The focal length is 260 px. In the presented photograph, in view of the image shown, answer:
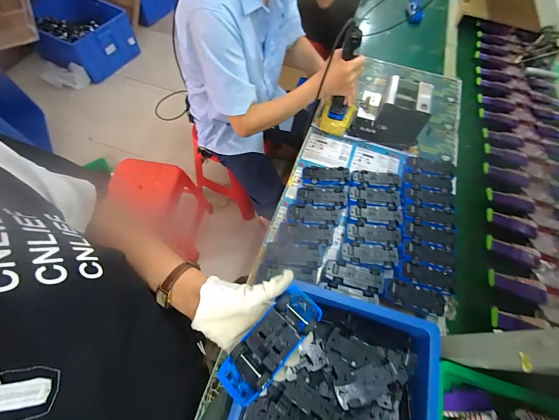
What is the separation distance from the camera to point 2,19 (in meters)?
1.15

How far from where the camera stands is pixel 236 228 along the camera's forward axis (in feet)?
4.76

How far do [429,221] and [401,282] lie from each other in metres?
0.18

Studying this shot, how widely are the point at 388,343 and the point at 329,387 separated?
0.441 ft

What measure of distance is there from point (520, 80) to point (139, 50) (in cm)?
244.0

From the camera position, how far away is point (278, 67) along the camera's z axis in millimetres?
955

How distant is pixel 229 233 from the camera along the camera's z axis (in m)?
1.44

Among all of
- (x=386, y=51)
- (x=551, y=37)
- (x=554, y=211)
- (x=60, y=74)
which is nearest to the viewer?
(x=551, y=37)

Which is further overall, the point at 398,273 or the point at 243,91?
the point at 243,91

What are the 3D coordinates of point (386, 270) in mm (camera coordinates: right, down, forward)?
(239, 135, 585)

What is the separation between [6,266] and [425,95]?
87.6 cm

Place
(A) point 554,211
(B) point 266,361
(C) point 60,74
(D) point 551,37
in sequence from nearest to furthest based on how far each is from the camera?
(B) point 266,361 → (D) point 551,37 → (A) point 554,211 → (C) point 60,74

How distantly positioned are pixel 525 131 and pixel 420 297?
0.71 m

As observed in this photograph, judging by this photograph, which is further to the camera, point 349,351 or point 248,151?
point 248,151

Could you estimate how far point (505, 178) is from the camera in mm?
747

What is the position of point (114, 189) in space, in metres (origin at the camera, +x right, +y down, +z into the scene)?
(-0.668, -0.082, 1.059)

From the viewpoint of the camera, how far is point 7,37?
3.795 ft

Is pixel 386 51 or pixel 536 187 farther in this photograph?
pixel 386 51

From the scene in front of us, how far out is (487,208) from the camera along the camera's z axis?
70.2 cm

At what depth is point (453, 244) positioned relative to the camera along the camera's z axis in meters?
0.63

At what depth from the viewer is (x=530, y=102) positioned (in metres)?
0.91

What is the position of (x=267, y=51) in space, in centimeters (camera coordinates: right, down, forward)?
(-3.8, -51.2, 84.5)

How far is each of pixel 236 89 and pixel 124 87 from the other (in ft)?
5.81
